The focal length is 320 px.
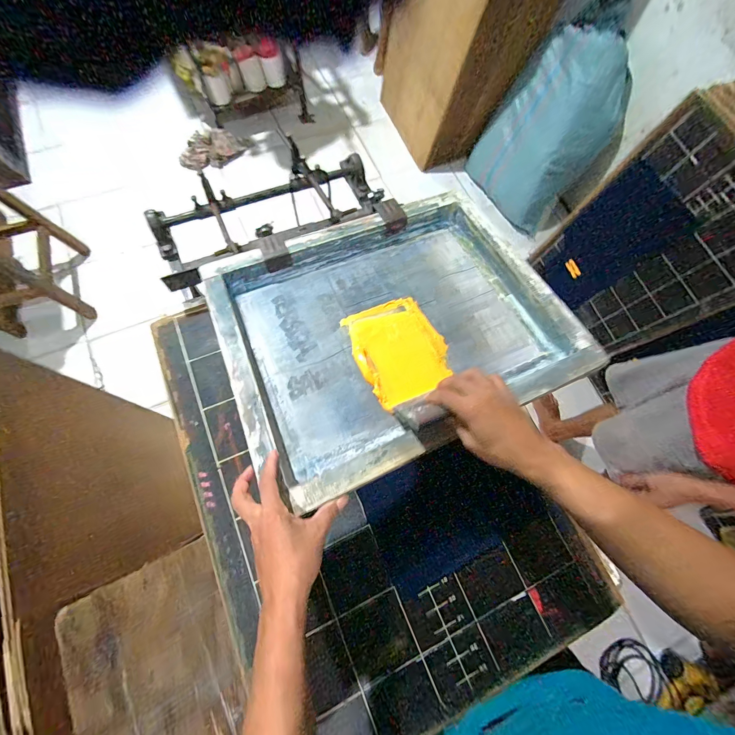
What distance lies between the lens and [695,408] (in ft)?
2.02

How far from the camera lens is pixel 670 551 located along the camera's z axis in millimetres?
302

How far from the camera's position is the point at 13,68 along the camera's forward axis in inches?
66.47

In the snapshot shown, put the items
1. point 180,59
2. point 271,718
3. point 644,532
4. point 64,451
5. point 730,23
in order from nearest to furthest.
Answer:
point 271,718 < point 644,532 < point 64,451 < point 730,23 < point 180,59

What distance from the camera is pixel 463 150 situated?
5.788 ft

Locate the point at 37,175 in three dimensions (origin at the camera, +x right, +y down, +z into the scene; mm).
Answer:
(-1850, -1076, 1800)

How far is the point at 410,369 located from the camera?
55.0cm

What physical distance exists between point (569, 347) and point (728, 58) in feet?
4.73

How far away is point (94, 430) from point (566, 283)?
184.5cm

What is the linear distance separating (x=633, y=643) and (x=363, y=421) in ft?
4.89

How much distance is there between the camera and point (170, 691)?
48.6cm

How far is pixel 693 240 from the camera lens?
3.490 ft

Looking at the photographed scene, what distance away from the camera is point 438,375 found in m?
0.54

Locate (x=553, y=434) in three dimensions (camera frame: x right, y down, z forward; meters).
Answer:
(0.778, 0.278, 1.342)

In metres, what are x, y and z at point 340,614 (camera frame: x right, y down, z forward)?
(-0.042, 0.386, 0.502)

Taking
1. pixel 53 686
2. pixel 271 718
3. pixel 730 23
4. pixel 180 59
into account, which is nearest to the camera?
pixel 271 718

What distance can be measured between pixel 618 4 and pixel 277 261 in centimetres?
173.8

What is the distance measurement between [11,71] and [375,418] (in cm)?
275.6

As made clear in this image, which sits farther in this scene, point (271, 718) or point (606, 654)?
point (606, 654)

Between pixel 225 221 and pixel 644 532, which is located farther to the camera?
pixel 225 221

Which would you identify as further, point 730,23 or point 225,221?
point 225,221

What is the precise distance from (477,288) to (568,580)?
540 millimetres

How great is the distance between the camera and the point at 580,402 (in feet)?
5.13
